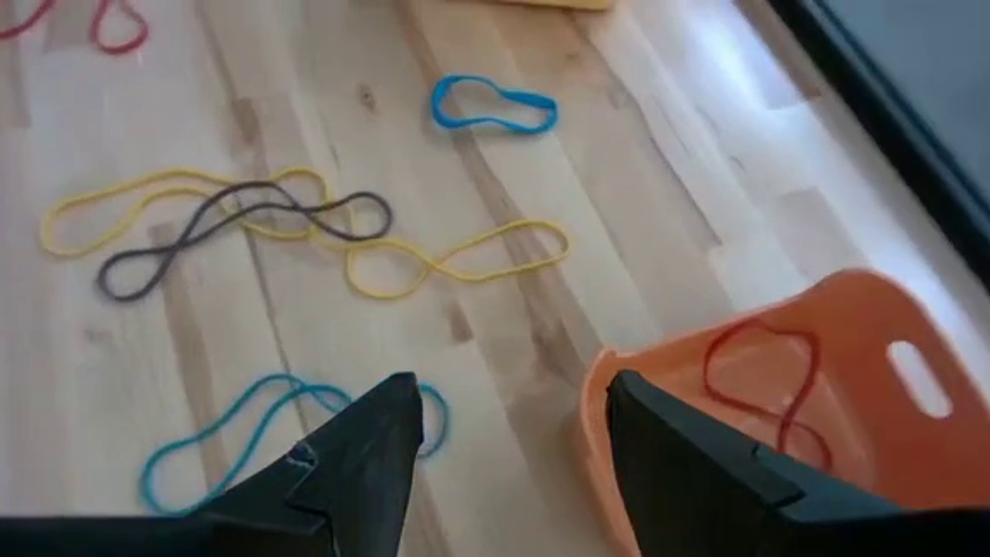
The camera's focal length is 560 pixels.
The depth of the orange basket at (925, 456) is 230 mm.
Compared with the jaws, the orange basket at (925, 456) is off to the right.
To point straight at the orange basket at (925, 456), the robot's hand shifts in its camera picture down.
